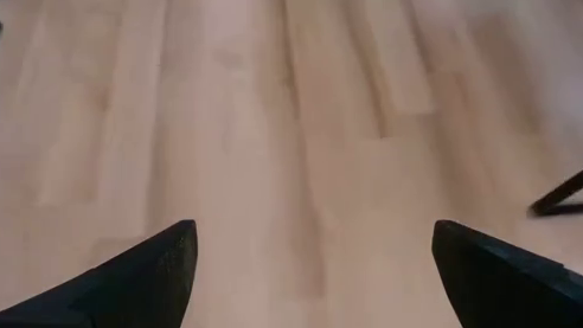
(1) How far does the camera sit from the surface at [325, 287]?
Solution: 0.290 metres
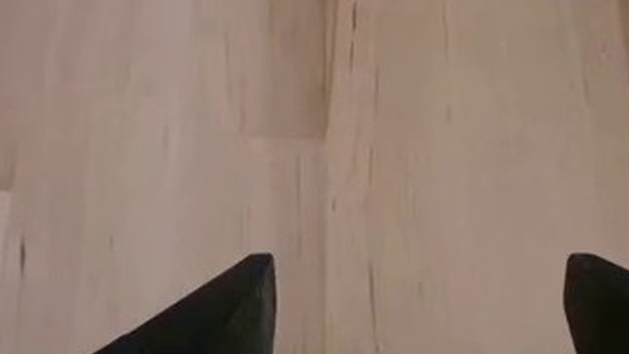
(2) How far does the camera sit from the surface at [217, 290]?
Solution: 0.090 metres
